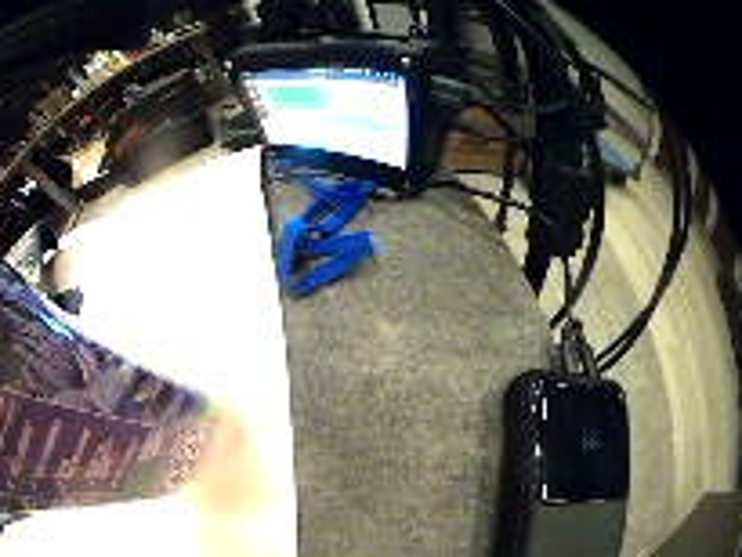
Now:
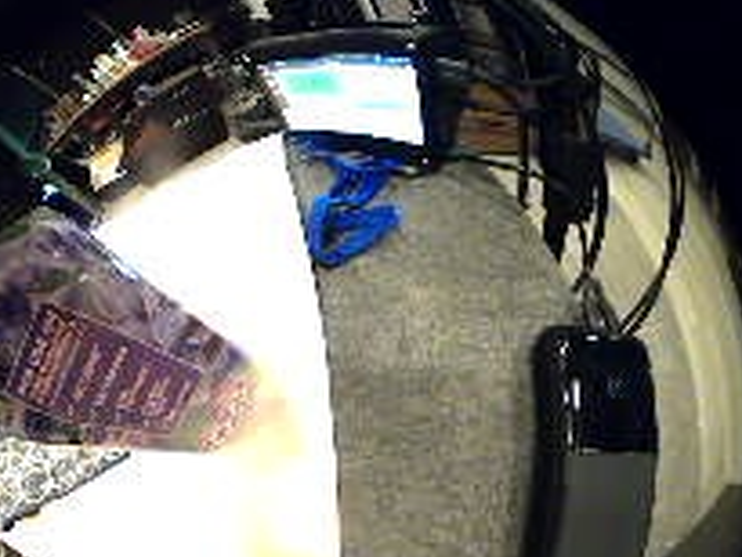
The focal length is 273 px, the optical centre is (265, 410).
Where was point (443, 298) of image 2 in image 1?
[414, 335]
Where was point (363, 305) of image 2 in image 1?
[331, 340]
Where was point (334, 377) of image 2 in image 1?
[297, 416]
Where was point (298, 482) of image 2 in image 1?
[258, 524]
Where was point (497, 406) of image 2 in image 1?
[464, 450]
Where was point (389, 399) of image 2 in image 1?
[353, 441]
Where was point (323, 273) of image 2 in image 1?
[291, 303]
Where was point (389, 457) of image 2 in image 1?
[351, 500]
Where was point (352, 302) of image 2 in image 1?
[320, 335]
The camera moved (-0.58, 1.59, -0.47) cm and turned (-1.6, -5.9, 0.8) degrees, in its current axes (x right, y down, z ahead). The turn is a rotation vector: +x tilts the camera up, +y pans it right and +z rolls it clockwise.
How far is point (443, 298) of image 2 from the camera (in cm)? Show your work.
Match in image 1: (414, 335)
Lens distortion: too large to triangulate
Estimated depth ≈ 11.7 cm
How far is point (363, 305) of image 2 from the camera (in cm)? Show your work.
Match in image 1: (331, 340)
Lens distortion: too large to triangulate
Estimated depth ≈ 13.7 cm
